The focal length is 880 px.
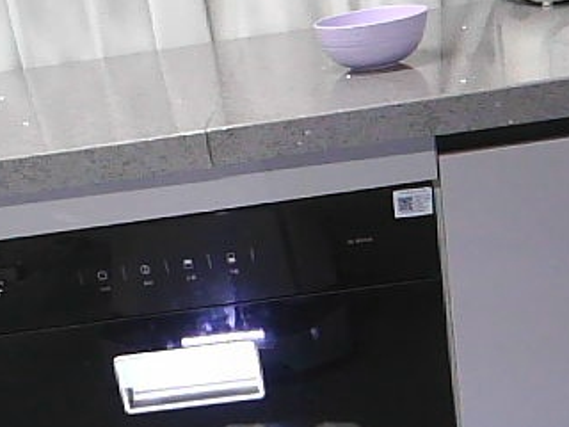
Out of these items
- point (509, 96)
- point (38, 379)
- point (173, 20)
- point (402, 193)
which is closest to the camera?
point (509, 96)

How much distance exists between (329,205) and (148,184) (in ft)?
0.62

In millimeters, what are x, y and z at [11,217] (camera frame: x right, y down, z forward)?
(-286, 5, 929)

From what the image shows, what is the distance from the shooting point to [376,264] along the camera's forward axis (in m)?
0.94

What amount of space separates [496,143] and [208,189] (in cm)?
29.6

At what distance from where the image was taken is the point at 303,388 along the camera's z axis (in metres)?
0.99

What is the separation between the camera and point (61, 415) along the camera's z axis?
1012 mm

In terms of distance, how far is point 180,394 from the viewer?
99.9 cm

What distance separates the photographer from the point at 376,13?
110.1 cm

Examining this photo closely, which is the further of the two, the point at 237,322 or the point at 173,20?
the point at 173,20

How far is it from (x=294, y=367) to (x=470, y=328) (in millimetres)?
200

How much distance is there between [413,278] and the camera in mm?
946

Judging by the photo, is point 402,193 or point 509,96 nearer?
point 509,96

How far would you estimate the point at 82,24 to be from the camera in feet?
4.92

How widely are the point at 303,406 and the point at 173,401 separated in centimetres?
14.9

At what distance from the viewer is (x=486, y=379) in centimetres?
98.1

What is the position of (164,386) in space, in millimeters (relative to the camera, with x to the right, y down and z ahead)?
(-137, 198, 997)

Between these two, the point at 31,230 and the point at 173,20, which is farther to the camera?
the point at 173,20

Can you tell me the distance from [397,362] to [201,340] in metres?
0.22

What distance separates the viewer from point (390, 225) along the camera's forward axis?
3.041 ft

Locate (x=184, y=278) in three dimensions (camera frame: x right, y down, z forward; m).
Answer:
(-0.109, 0.071, 0.951)

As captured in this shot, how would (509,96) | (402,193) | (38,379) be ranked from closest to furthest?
1. (509,96)
2. (402,193)
3. (38,379)

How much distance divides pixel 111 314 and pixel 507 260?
0.43 meters
